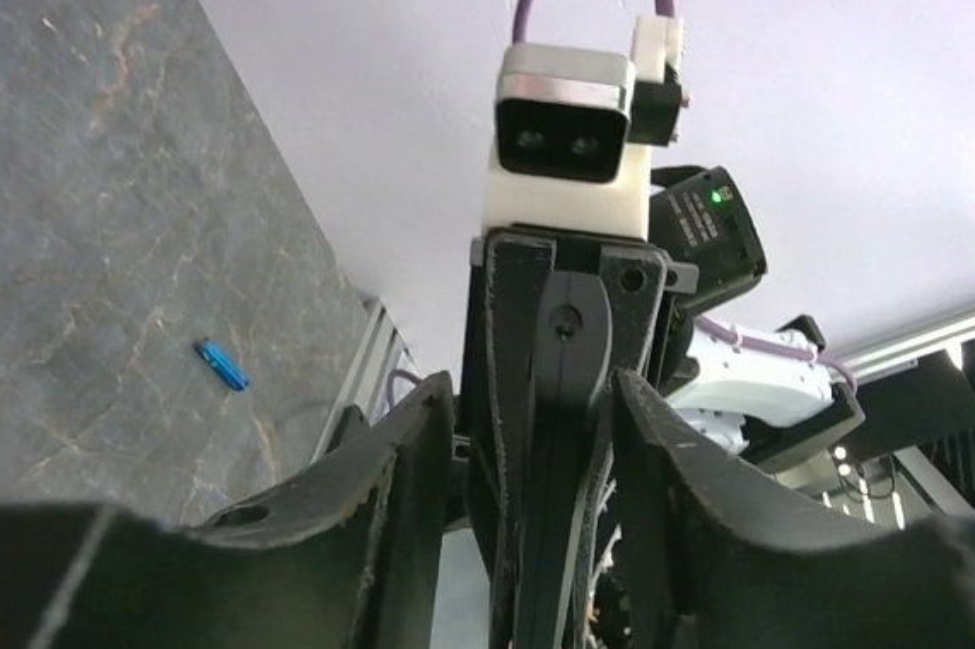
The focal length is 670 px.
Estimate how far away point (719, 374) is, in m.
0.415
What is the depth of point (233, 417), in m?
0.426
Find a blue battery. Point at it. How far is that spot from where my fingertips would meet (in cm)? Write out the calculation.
Where the fingertips would meet: at (531, 388), depth: about 14.9 cm
Blue battery: at (221, 362), depth: about 42.3 cm
Ahead = object depth - fingertip depth = 42.3 - 14.9 = 27.4 cm
Right of the fingertips: about -20.1 cm
Down from the fingertips: about 2.0 cm
Straight-line distance = sqrt(ahead^2 + right^2 + down^2) = sqrt(27.4^2 + (-20.1)^2 + 2.0^2) = 34.0 cm
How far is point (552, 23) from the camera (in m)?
0.664
